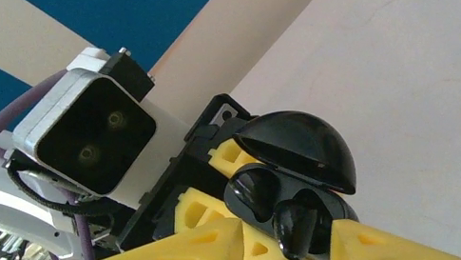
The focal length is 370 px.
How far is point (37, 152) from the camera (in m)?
0.136
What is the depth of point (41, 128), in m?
0.139
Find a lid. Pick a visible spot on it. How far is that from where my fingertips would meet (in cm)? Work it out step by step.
Where the fingertips would meet: at (287, 236), depth ≈ 9.4 cm
Lid: at (296, 142), depth ≈ 11.4 cm
Forward = object depth - fingertip depth = 11.4 - 9.4 = 2.0 cm
Right of the fingertips ≈ 0.3 cm
Down from the fingertips ≈ -2.1 cm
Straight-line distance = √(forward² + right² + down²) = √(2.0² + 0.3² + (-2.1)²) = 2.9 cm
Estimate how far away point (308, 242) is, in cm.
10.5
